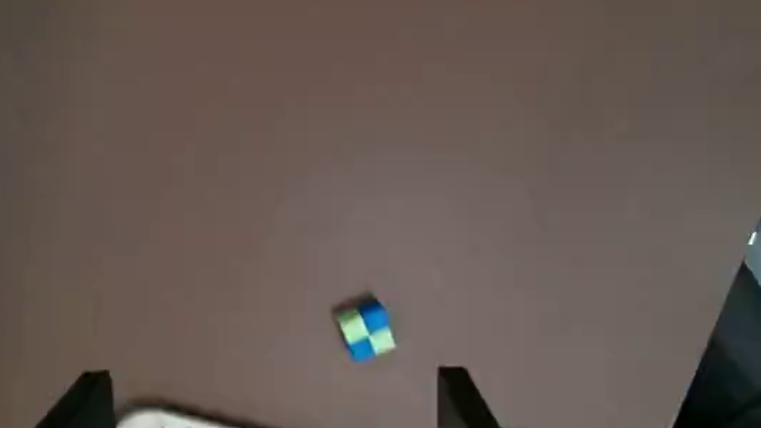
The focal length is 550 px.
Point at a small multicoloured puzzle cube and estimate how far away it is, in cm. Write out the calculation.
Position in the image: (363, 324)
Edge pixels: (357, 306), (378, 354)
Size in pixels = sqrt((378 - 357)^2 + (354 - 306)^2) = 52 px
Real size: about 4.6 cm
Distance from the camera = focal length * real size / size in pixels = 550 * 4.6 / 52 = 48.7 cm
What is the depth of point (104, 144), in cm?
44.0
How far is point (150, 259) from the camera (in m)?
0.461
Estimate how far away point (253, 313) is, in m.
0.484
